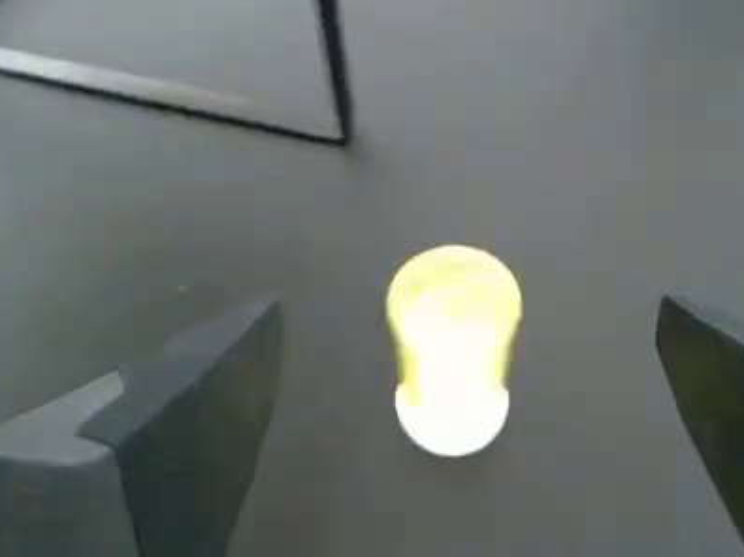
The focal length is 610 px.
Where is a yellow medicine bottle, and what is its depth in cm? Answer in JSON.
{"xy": [451, 317], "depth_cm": 10.9}
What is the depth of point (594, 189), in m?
0.194
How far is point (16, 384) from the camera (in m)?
0.168
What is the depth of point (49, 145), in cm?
21.7
